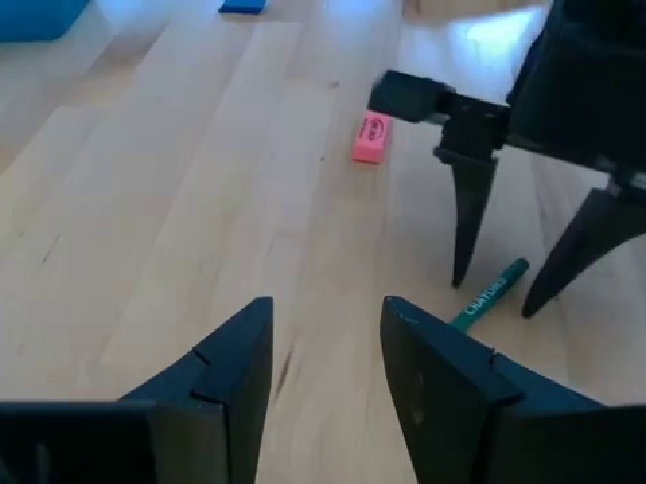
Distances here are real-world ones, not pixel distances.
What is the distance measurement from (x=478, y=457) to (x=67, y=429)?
0.175ft

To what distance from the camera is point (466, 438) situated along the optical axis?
0.214ft

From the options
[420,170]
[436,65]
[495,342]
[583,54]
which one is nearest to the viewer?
[583,54]

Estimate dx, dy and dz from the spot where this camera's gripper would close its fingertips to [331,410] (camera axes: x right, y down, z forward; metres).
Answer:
(0.003, 0.063, 0.104)

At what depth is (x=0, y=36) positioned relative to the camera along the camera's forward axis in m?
0.427

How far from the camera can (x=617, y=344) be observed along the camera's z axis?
23.6 cm

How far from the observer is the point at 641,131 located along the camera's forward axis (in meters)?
0.153

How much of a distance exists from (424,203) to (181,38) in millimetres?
306

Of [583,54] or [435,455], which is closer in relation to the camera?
[435,455]

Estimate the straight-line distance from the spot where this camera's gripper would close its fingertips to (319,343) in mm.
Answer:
129

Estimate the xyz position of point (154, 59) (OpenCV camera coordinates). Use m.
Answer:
(-0.162, -0.174, 0.404)

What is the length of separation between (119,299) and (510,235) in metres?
0.241

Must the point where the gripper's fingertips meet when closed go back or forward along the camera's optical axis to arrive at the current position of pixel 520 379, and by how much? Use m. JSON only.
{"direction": "back", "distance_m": 0.042}

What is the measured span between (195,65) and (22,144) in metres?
0.164

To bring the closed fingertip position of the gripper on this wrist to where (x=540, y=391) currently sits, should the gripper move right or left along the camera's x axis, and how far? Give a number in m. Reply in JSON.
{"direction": "right", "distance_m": 0.030}

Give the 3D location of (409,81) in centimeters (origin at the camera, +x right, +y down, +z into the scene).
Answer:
(4.2, -7.9, 21.9)

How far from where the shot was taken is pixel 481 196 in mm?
225

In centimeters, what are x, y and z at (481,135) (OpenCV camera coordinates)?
(7.4, -5.1, 21.3)

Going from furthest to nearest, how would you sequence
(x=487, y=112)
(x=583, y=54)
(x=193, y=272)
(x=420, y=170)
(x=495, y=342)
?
1. (x=420, y=170)
2. (x=193, y=272)
3. (x=495, y=342)
4. (x=487, y=112)
5. (x=583, y=54)

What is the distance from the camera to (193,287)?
0.835 feet

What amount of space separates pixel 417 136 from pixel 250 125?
12.9 centimetres

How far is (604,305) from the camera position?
25.0 centimetres

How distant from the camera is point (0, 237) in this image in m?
0.276

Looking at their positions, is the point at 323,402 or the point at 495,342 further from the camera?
the point at 495,342

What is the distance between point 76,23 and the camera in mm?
452

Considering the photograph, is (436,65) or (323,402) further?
(436,65)

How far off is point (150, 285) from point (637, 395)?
0.262 metres
